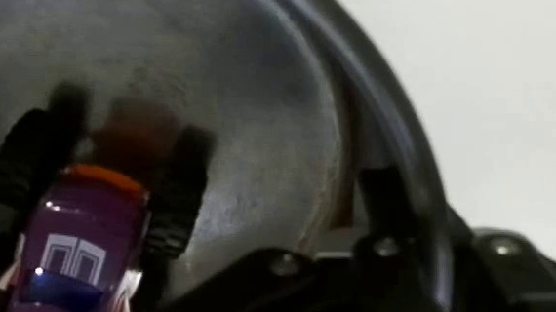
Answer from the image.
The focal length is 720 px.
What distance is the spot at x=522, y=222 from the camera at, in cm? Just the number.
53.6
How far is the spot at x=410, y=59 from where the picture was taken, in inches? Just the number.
19.9
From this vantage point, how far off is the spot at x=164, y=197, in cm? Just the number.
20.4
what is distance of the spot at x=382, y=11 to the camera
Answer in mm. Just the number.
497
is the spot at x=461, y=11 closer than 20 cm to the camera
no
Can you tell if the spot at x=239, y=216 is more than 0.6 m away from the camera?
no
